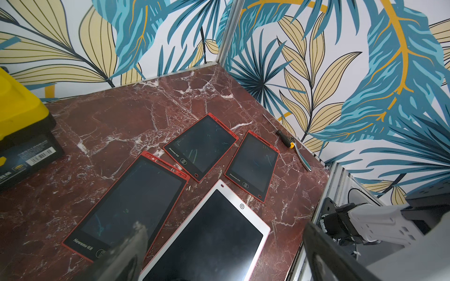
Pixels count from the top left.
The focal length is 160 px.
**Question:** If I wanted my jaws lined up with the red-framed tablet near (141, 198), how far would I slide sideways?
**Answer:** It comes to 0.193 metres to the left.

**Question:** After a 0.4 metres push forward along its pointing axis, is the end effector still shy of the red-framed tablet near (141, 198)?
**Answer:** no

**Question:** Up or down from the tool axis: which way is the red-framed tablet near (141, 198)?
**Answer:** You'd move down.

